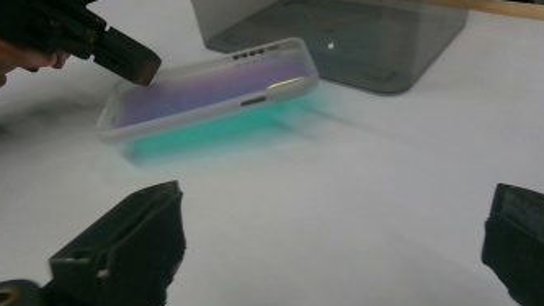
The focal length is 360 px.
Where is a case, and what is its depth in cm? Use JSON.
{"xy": [206, 95], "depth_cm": 24.4}
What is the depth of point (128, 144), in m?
0.262
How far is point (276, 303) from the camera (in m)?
0.163
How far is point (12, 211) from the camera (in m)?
0.222
